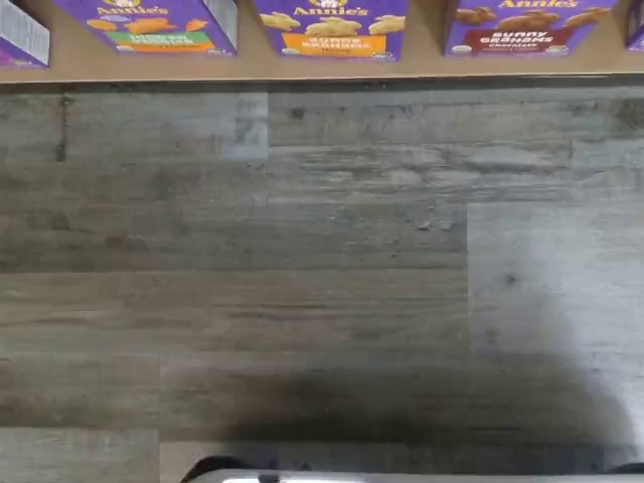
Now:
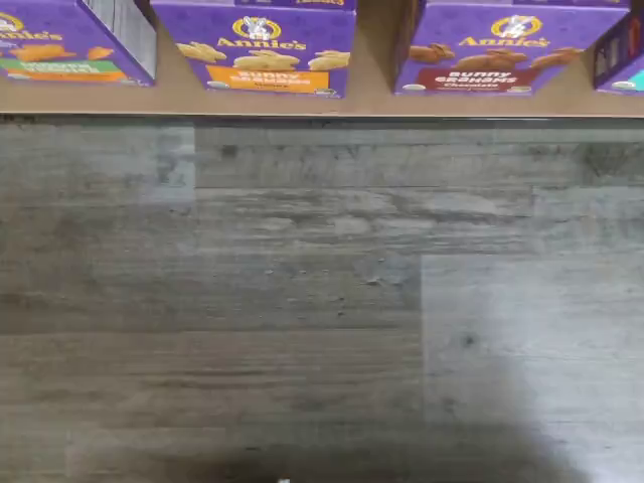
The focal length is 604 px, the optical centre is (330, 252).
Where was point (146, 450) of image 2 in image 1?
[228, 370]
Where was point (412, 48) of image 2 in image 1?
[458, 11]
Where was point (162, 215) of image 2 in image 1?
[240, 170]
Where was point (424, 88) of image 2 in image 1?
[470, 49]
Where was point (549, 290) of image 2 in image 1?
[586, 234]
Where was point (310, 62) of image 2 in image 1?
[370, 27]
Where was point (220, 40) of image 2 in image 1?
[297, 9]
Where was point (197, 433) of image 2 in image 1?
[271, 356]
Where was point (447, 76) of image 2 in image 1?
[490, 37]
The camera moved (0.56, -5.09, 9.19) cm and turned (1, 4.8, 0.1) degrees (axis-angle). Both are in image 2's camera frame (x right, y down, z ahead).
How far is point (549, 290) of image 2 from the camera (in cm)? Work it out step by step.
Same point in image 1: (586, 234)
Lens distortion: small
Corrected for the turn = (586, 234) rotated by (-1, -4.8, -0.1) degrees = (528, 245)
Parallax in y = 245 - 290 = -45 px
Pixels from centre = 245 - 252 = -7 px
Depth = (focal length * move down - pixels from centre * move ahead) / parallax = (604 * (-5.09) - (-7) * 9.19) / (-45) = (-3074.36 - (-64.33)) / (-45) = -3010.03 / (-45) = 66.9 cm
